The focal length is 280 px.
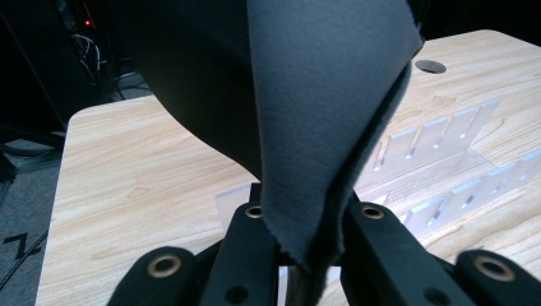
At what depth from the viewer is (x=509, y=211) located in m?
0.30

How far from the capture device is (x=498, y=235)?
282 millimetres

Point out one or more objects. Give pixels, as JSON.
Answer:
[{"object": "cloth", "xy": [319, 115]}]

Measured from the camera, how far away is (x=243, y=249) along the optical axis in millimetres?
64

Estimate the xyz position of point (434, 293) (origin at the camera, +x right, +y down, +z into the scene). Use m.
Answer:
(0.031, 0.026, 0.051)

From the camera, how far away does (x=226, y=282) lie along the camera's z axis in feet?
0.18

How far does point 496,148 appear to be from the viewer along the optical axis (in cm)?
38.6

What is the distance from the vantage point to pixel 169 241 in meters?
0.29

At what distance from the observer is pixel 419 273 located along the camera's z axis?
56 mm

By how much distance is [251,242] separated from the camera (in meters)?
0.07
